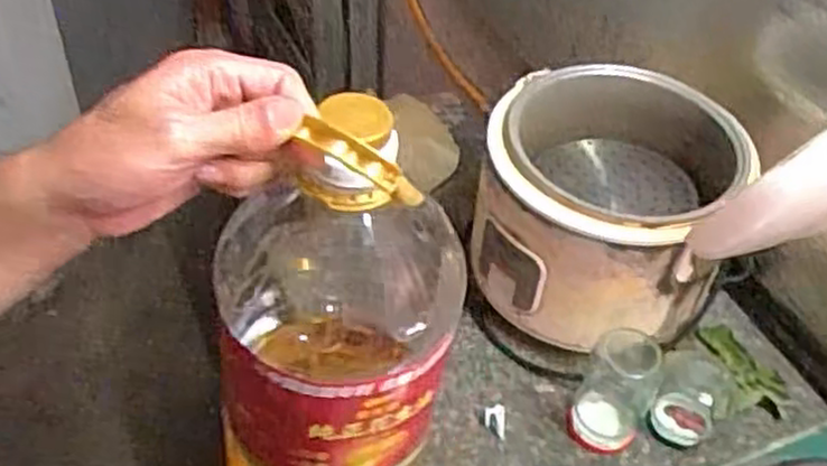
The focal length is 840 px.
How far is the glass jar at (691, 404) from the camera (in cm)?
80.7
